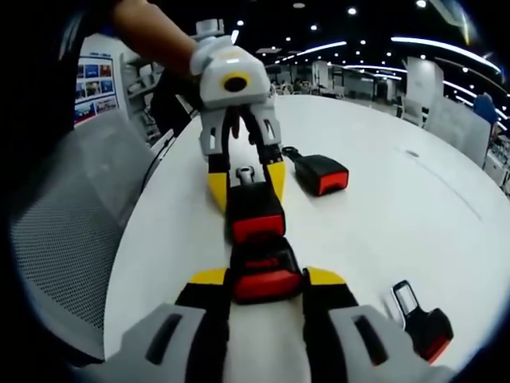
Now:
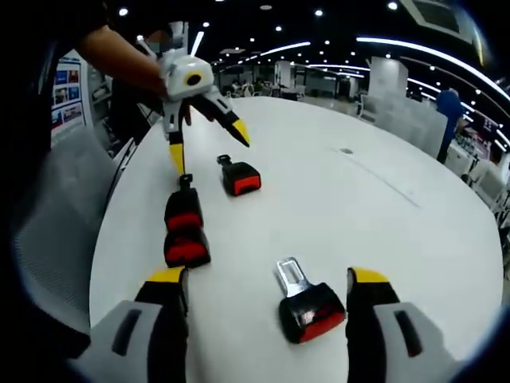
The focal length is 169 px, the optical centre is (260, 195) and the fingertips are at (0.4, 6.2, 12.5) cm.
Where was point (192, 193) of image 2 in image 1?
[264, 189]
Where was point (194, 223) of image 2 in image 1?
[274, 230]
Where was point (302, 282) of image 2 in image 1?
[415, 310]
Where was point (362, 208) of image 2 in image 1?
[443, 218]
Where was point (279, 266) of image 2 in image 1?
[392, 291]
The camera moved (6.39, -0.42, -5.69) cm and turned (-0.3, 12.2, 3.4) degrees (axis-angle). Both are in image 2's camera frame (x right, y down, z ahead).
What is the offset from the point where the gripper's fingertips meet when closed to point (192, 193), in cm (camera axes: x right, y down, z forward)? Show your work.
Same point in image 1: (264, 189)
Lens distortion: too large to triangulate
Estimated depth ≈ 22.7 cm
Right of the camera ≈ -9.7 cm
Down from the camera ≈ -0.3 cm
From the fingertips = (right, down, depth) − fingertips = (-9.7, -0.3, 22.7) − (0.4, 6.2, 12.5) = (-10.1, -6.5, 10.2) cm
Between the fingers? no
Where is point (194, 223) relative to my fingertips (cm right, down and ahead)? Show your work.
Same point in image 1: (274, 230)
Lens distortion: too large to triangulate
Estimated depth ≈ 19.2 cm
Right of the camera ≈ -8.1 cm
Down from the camera ≈ 3.3 cm
From the fingertips = (right, down, depth) − fingertips = (-8.1, 3.3, 19.2) − (0.4, 6.2, 12.5) = (-8.5, -2.9, 6.7) cm
Between the fingers? no
